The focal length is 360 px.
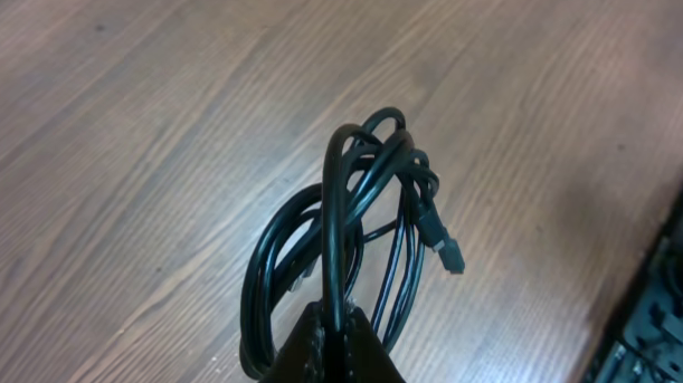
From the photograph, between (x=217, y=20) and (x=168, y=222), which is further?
(x=217, y=20)

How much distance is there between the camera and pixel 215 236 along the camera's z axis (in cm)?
35.9

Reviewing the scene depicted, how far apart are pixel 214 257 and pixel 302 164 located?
0.422 ft

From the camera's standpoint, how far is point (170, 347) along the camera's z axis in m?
0.327

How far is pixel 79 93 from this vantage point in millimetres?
389

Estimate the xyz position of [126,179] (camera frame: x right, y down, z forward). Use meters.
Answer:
(-0.219, -0.012, 0.367)

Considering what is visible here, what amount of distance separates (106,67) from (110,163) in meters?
0.116

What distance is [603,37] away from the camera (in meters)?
0.468

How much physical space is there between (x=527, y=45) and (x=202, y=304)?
0.479m

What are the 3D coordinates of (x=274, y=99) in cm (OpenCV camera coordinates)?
(-7.5, -10.2, 40.5)

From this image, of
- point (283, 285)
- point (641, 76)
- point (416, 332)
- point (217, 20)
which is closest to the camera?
point (283, 285)

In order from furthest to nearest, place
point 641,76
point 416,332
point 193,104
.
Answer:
1. point 641,76
2. point 193,104
3. point 416,332

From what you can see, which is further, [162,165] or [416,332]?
[162,165]

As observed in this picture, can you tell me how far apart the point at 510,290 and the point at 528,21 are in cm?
34.1

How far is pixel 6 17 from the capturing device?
40.7 cm

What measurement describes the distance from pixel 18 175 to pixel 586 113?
2.057ft

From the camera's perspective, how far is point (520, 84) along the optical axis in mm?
438

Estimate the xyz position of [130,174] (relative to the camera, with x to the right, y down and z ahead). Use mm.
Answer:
(-216, -17, 369)

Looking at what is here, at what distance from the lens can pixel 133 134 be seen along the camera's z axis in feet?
1.249

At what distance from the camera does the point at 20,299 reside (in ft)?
1.077

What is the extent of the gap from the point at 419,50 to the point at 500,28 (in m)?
0.114

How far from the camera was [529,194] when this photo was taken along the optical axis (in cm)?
39.9
